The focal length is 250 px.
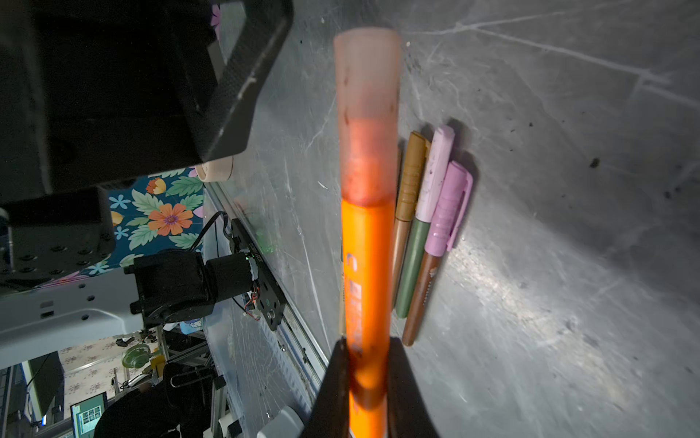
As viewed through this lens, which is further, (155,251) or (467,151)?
(155,251)

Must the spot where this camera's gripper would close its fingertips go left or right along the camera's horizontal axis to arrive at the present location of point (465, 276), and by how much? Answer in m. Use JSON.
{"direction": "right", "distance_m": 0.066}

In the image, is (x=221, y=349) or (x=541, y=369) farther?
(x=221, y=349)

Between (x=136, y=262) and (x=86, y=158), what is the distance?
31.1 cm

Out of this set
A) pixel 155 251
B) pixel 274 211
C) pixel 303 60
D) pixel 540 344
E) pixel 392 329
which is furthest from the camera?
pixel 155 251

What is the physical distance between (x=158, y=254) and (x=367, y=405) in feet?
1.23

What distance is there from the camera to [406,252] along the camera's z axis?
0.19 m

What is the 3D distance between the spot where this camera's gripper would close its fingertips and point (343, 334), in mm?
175

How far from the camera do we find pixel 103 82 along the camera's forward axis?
0.09 meters

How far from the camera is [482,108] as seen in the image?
142 mm

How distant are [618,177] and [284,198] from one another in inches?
12.14

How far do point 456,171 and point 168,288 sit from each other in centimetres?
36.5

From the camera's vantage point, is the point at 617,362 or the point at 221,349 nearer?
the point at 617,362

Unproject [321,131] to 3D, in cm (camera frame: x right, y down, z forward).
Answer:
(-4.5, -7.7, 25.0)

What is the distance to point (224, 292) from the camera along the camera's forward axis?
1.198 feet

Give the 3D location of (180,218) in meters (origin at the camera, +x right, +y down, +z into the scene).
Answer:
(-0.464, 0.015, 0.612)

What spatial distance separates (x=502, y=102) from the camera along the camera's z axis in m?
0.13

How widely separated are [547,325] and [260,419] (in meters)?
0.58

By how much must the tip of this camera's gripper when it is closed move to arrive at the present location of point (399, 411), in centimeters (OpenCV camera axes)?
(0.9, -0.3, -3.2)

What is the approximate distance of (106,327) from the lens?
0.27 metres

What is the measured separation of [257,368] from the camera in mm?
468

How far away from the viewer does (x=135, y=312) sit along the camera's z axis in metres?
0.28

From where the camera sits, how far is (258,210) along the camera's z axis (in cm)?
38.8

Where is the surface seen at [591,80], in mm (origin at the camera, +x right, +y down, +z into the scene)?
(100, -55, 109)

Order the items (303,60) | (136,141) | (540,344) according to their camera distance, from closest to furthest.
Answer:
(136,141) → (540,344) → (303,60)

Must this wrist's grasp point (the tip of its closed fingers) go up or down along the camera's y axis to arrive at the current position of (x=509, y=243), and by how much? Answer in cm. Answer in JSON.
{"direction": "up", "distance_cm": 3.3}

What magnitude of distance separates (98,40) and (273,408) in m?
0.52
